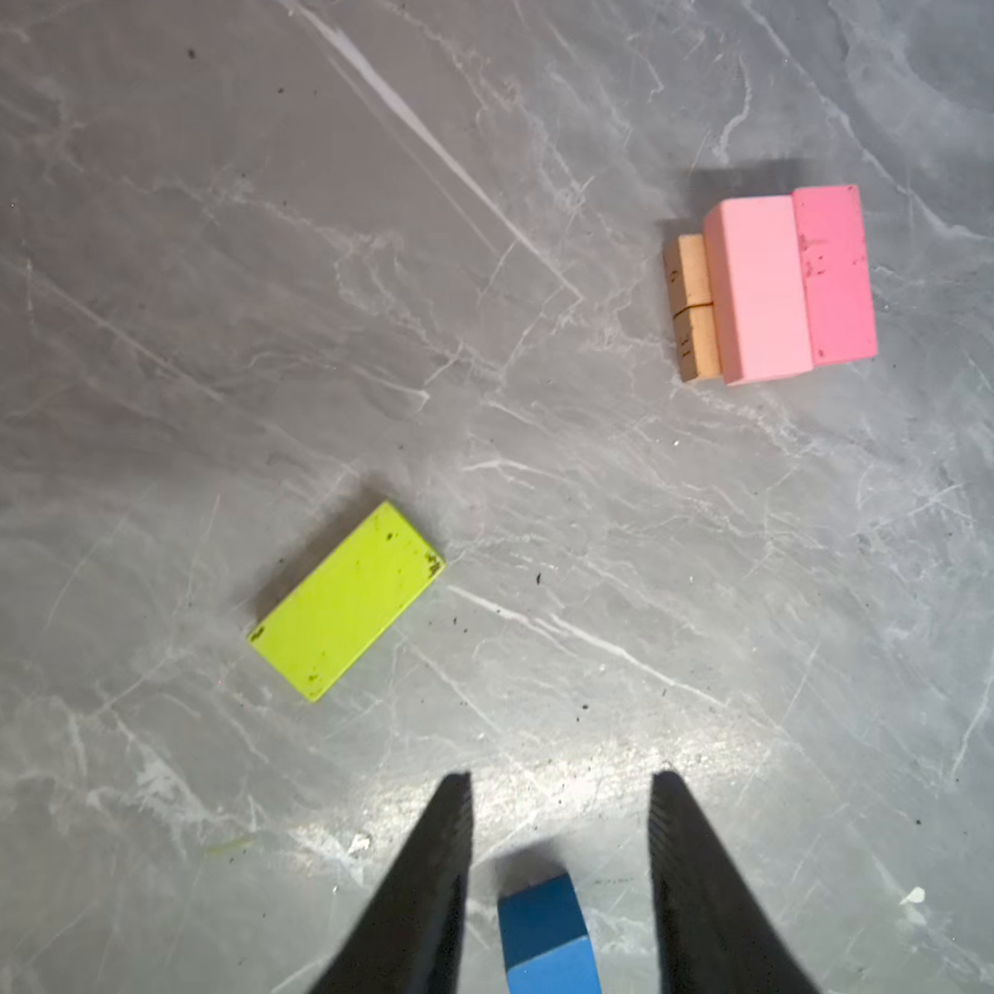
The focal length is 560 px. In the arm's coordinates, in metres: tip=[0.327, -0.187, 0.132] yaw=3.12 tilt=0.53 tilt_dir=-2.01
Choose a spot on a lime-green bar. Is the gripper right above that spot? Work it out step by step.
Lime-green bar: at (358, 591)
Going straight down, the gripper lands at: (483, 636)
Gap right in the image ≈ -0.043 m
Gap up in the image ≈ 0.020 m
Image right, in the arm's axes = (cos(yaw), sin(yaw)) = (cos(3.12), sin(3.12)) = (-1.000, 0.022)
Image up, in the arm's axes = (-sin(yaw), cos(yaw)) = (-0.022, -1.000)
Move = gap right × image right + gap up × image up = -0.043 × (-1.000, 0.022) + 0.020 × (-0.022, -1.000) = (0.043, -0.021) m
Target = tip + move = (0.327, -0.187) + (0.043, -0.021) = (0.370, -0.208) m
Distance to move = √(0.043² + (-0.021)²) = 0.048 m
Lined up (within 0.02 m)? 0.048 ≥ 0.02, so no
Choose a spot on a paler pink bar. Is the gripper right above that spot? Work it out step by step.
Paler pink bar: at (750, 229)
Going straight down, the gripper lands at: (483, 636)
Gap right in the image ≈ 0.092 m
Gap up in the image ≈ 0.139 m
Image right, in the arm's axes = (cos(yaw), sin(yaw)) = (cos(3.12), sin(3.12)) = (-1.000, 0.022)
Image up, in the arm's axes = (-sin(yaw), cos(yaw)) = (-0.022, -1.000)
Move = gap right × image right + gap up × image up = 0.092 × (-1.000, 0.022) + 0.139 × (-0.022, -1.000) = (-0.095, -0.137) m
Target = tip + move = (0.327, -0.187) + (-0.095, -0.137) = (0.232, -0.324) m
Distance to move = √((-0.095)² + (-0.137)²) = 0.167 m
Lined up (within 0.02 m)? 0.167 ≥ 0.02, so no
